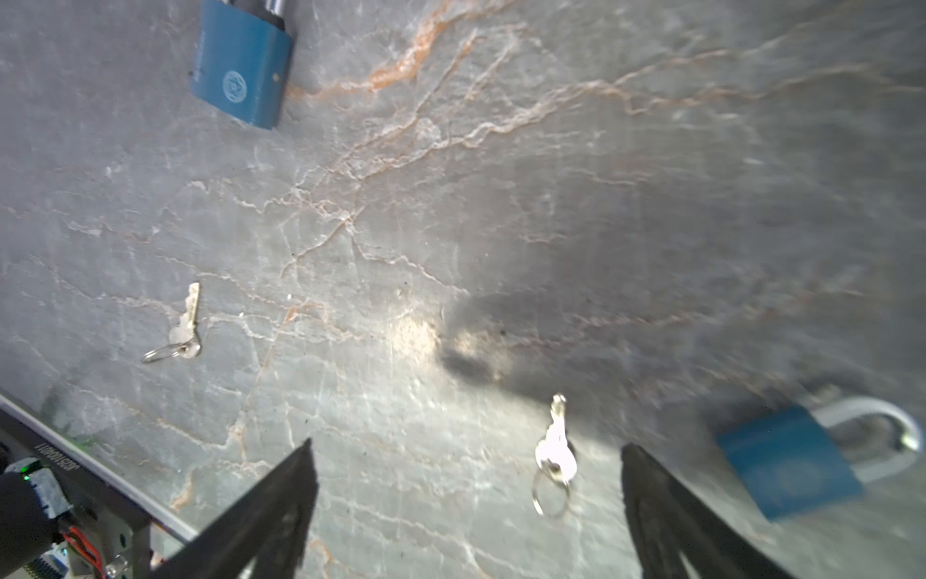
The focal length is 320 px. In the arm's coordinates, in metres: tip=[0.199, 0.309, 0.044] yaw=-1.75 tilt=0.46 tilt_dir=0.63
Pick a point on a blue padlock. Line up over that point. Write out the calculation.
Blue padlock: at (242, 53)
Spot straight below the gripper: (494, 404)
Error right in the picture ≈ -0.094 m
Error up in the picture ≈ 0.124 m
Picture right, in the arm's axes = (cos(yaw), sin(yaw)) = (cos(-1.75), sin(-1.75)) = (-0.178, -0.984)
Picture up, in the arm's axes = (-sin(yaw), cos(yaw)) = (0.984, -0.178)
Move = error right × picture right + error up × picture up = -0.094 × (-0.178, -0.984) + 0.124 × (0.984, -0.178) = (0.139, 0.070) m
Target = tip + move = (0.199, 0.309) + (0.139, 0.070) = (0.338, 0.379) m
Distance to move = √(0.139² + 0.070²) = 0.156 m
Already lined up (within 0.02 m)? 0.156 ≥ 0.02, so no
